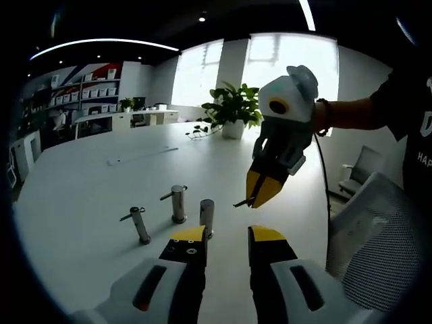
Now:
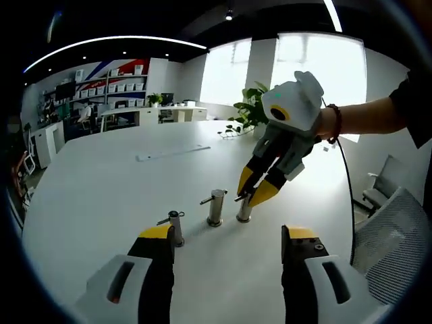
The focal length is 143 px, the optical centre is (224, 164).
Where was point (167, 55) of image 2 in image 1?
[139, 58]
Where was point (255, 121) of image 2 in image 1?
[222, 121]
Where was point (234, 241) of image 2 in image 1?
hidden
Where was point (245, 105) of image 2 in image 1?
[212, 105]
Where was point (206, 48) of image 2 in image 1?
[178, 50]
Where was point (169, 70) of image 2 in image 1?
[141, 74]
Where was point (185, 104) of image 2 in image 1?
[156, 107]
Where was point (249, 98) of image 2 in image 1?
[216, 98]
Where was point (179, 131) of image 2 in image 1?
[150, 135]
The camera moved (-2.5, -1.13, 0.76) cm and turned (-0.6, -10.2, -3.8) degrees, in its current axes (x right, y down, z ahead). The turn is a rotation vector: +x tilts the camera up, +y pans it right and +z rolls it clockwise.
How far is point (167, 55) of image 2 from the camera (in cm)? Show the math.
Match in image 1: (139, 58)
Lens distortion: too large to triangulate
Estimated depth ≈ 391.8 cm
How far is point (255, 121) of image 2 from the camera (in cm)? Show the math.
Match in image 1: (222, 121)
Lens distortion: small
Corrected for the turn = (222, 121) rotated by (0.6, 10.2, 3.8) degrees = (251, 120)
Disparity in x = 251 − 255 = -4 px, too small to triangulate
Estimated depth ≈ 76.7 cm
